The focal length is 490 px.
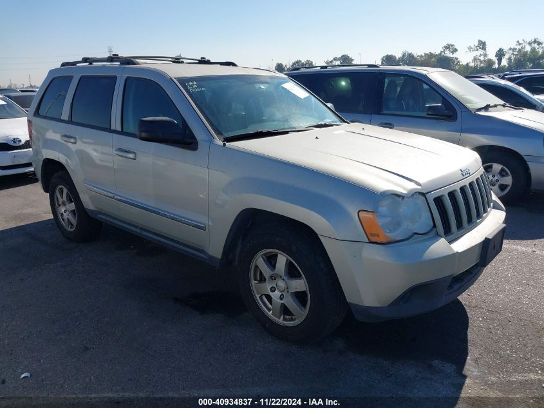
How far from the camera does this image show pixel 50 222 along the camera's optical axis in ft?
20.8

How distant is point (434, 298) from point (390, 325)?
74 cm

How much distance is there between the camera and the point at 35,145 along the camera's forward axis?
5633 mm

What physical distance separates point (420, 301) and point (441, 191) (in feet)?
2.34

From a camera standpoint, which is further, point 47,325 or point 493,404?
point 47,325

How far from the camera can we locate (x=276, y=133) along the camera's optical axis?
3.90m

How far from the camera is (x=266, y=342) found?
11.2 ft

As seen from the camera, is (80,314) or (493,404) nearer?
(493,404)

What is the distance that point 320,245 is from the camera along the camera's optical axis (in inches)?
122

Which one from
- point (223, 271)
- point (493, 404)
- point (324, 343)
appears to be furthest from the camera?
point (223, 271)

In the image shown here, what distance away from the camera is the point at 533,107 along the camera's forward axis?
9.28 metres

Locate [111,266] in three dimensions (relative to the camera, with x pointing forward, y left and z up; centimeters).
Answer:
(484, 160, -62)

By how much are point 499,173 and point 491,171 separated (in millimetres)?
107

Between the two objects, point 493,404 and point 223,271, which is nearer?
point 493,404

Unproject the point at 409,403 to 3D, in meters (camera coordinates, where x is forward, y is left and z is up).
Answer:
(2.75, -0.78, -1.13)

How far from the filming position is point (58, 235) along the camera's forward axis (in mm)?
5789

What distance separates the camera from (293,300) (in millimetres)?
3271

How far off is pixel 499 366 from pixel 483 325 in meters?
0.52

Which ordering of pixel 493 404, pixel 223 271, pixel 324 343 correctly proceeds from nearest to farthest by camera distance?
pixel 493 404
pixel 324 343
pixel 223 271

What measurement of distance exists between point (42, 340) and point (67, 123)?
247 centimetres

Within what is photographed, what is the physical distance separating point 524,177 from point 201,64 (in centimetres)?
444

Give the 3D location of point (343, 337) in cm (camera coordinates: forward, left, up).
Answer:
(346, -51, -95)

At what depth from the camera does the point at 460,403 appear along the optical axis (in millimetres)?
2748
